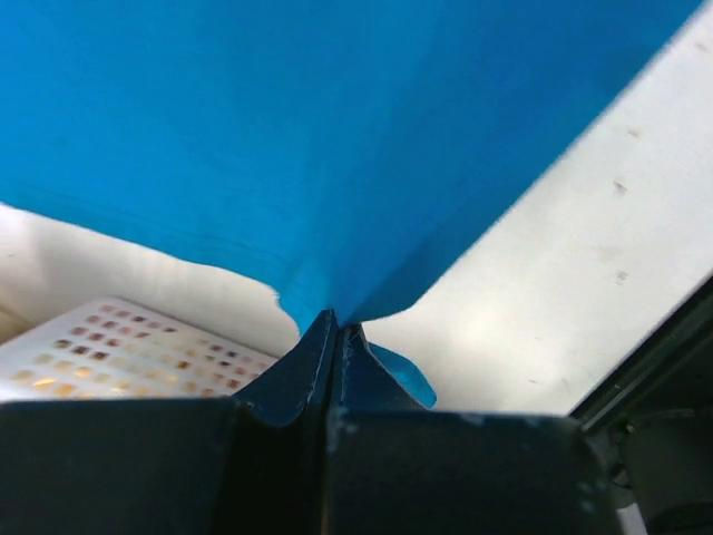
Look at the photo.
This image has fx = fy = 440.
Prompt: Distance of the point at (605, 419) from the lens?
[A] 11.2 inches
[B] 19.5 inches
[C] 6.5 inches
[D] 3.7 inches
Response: A

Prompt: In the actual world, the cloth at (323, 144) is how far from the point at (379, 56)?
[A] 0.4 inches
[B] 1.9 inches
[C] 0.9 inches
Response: B

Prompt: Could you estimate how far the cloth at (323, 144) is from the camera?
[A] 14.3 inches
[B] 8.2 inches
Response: B

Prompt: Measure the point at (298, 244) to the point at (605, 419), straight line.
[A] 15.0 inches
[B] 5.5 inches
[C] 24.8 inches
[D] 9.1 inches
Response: D

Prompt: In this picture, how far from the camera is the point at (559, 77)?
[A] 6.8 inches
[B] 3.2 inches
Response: A

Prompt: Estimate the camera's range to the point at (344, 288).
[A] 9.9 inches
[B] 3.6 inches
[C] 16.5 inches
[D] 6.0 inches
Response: A

